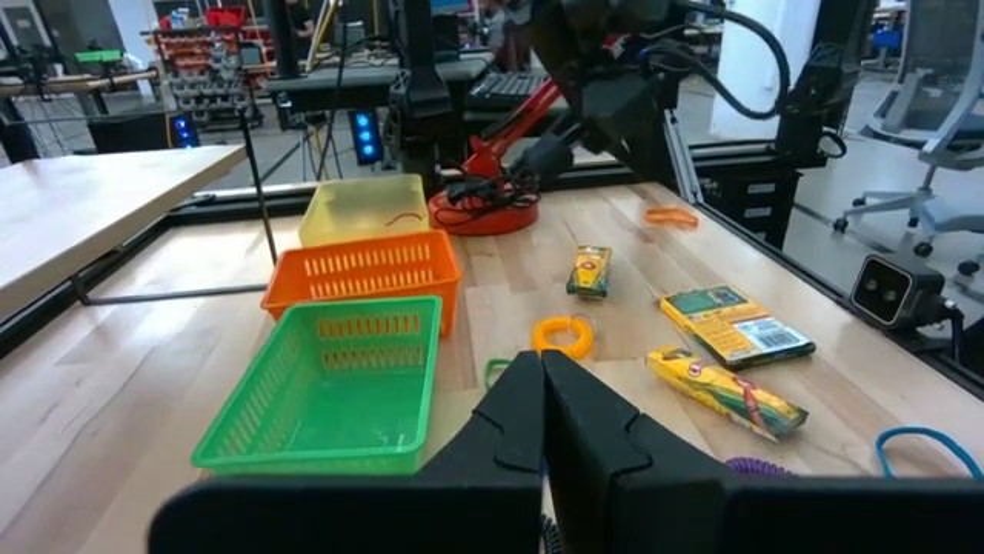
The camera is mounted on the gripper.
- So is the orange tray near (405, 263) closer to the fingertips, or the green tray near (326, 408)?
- The closer one is the green tray.
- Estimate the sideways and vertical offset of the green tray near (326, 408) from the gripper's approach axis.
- In the gripper frame, pointing the fingers straight at the green tray near (326, 408) calls for a shift of 5.1 inches to the left and 5.7 inches down.
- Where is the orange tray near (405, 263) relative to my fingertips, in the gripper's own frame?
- It's 3.9 inches to the left, 3.6 inches down and 14.2 inches forward in the gripper's frame.
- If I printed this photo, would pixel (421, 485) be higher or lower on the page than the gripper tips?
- Pixel (421, 485) is lower in the photo.
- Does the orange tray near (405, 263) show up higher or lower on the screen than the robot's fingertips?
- In the photo, the orange tray near (405, 263) appears higher than the robot's fingertips.
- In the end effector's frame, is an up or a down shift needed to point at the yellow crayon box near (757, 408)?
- It's down in the gripper's frame.
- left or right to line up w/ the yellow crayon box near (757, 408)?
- Right for the yellow crayon box near (757, 408).
